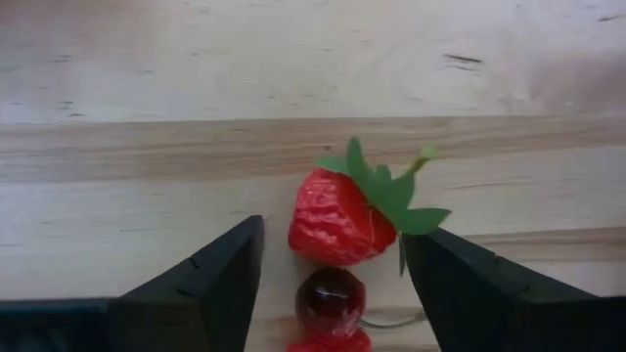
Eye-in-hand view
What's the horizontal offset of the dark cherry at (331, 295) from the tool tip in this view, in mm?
left: 4 mm
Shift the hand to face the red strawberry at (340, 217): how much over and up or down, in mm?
left: 2 mm, up: 14 mm
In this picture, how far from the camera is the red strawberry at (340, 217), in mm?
88 mm
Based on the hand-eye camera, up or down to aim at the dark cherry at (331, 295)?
down
